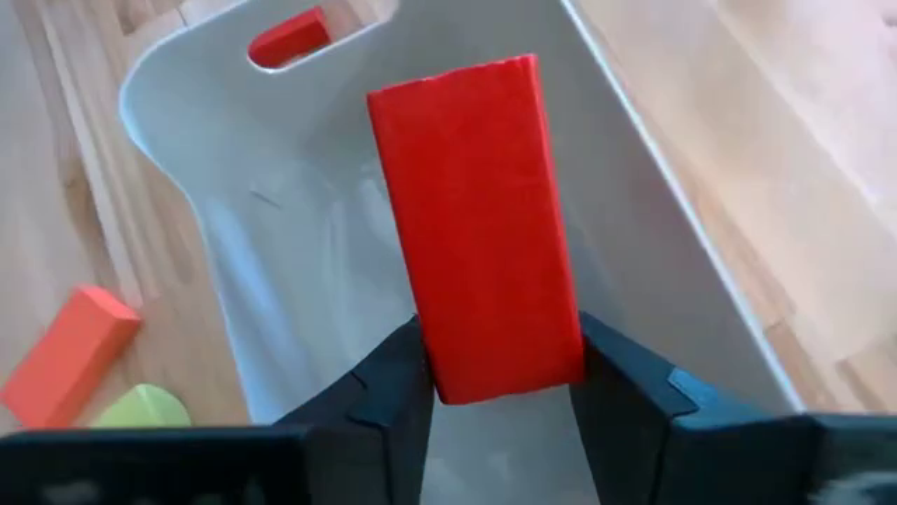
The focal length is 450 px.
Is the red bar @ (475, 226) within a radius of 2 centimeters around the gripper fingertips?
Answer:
nope
